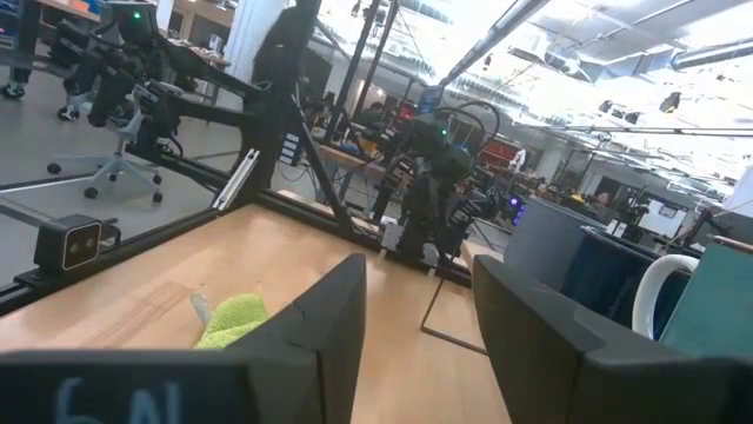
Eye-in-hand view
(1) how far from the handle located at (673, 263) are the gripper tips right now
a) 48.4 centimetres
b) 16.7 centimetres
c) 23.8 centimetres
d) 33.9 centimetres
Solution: c
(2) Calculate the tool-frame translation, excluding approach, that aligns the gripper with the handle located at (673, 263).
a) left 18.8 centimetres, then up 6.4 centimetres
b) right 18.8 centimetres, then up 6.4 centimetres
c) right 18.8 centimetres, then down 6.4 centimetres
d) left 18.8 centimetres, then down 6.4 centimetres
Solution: c
